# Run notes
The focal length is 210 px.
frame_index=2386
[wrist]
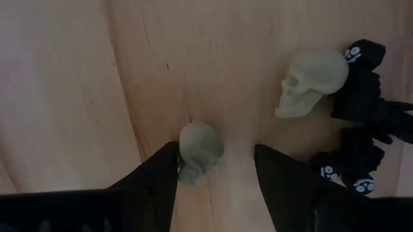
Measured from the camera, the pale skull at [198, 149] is 9.5 cm away.
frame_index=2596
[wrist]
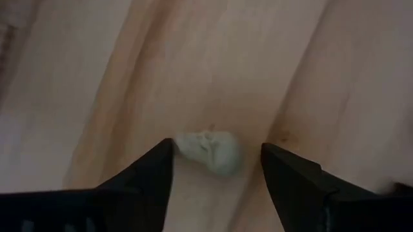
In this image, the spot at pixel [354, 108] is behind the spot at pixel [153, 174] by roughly 4.3 cm.
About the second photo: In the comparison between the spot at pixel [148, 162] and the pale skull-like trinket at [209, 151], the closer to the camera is the spot at pixel [148, 162].
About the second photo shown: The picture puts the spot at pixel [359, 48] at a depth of 11.2 cm.
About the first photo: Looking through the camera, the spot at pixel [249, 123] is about 10.1 cm away.
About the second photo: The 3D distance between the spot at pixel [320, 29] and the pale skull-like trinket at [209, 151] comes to 8.7 cm.
